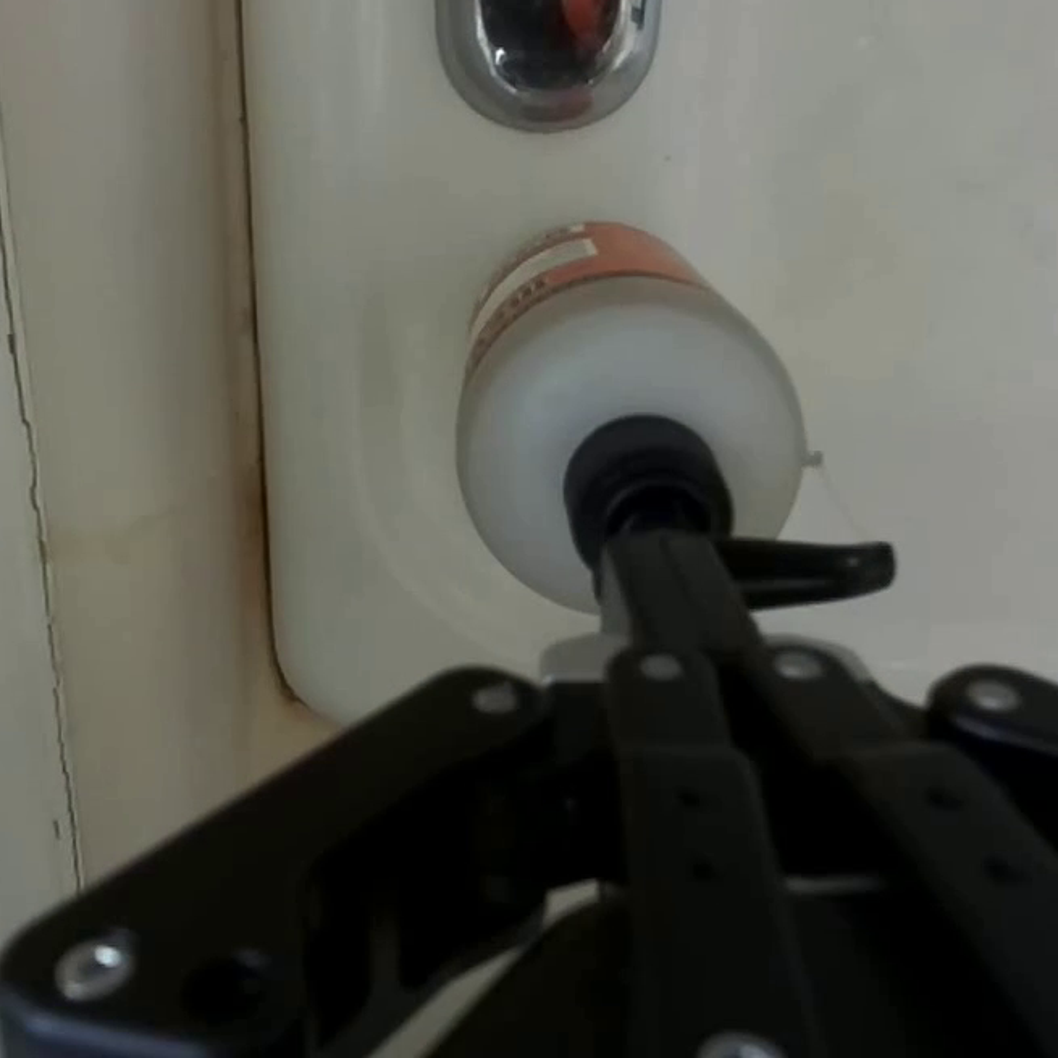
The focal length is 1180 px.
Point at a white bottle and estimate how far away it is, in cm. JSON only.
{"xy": [608, 341], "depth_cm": 20.6}
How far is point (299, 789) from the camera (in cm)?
10.5
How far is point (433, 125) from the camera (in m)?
0.314
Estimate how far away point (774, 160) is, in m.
0.314
